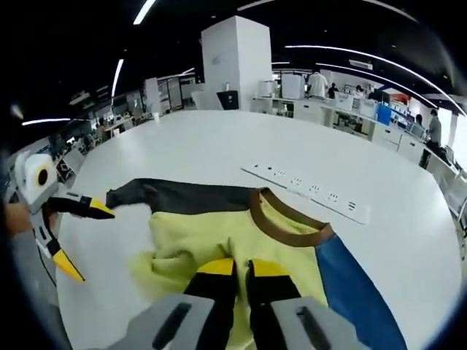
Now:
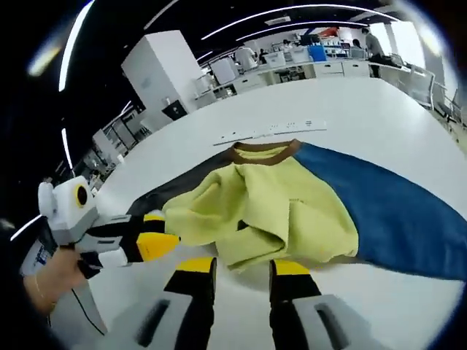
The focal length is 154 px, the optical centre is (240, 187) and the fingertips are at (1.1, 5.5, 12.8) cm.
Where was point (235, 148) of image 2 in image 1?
[261, 193]
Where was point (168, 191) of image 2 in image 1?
[169, 195]
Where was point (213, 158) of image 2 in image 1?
[232, 189]
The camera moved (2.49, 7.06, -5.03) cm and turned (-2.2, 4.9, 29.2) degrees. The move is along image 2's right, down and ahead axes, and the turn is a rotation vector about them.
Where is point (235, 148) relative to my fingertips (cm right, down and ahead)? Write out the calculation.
In image 1: (261, 193)
Lens distortion: small
With the camera's turn undone = (261, 193) rotated by (2.2, -4.9, -29.2) degrees = (247, 180)
Disparity in y = 180 - 148 = 32 px
Pixels from centre = 180 - 187 = -7 px
Depth = (focal length * move down - pixels from centre * move ahead) / disparity = (154 * 7.06 - (-7) * (-5.03)) / 32 = (1087.24 - 35.21) / 32 = 1052.03 / 32 = 32.9 cm
Right of the camera ~ -1.2 cm
Down from the camera ~ -8.5 cm
Offset = (right, down, depth) - fingertips = (-1.2, -8.5, 32.9) - (1.1, 5.5, 12.8) = (-2.3, -14.0, 20.1) cm
Between the fingers? no
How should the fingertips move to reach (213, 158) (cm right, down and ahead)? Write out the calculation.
In image 1: (232, 189)
Lens distortion: small
With the camera's turn undone = (232, 189) rotated by (2.2, -4.9, -29.2) degrees = (220, 190)
Disparity in y = 190 - 158 = 32 px
Pixels from centre = 190 - 187 = 3 px
Depth = (focal length * move down - pixels from centre * move ahead) / disparity = (154 * 7.06 - 3 * (-5.03)) / 32 = (1087.24 - (-15.09)) / 32 = 1102.33 / 32 = 34.4 cm
Right of the camera ~ -6.2 cm
Down from the camera ~ -6.5 cm
Offset = (right, down, depth) - fingertips = (-6.2, -6.5, 34.4) - (1.1, 5.5, 12.8) = (-7.3, -12.0, 21.6) cm
Between the fingers? no
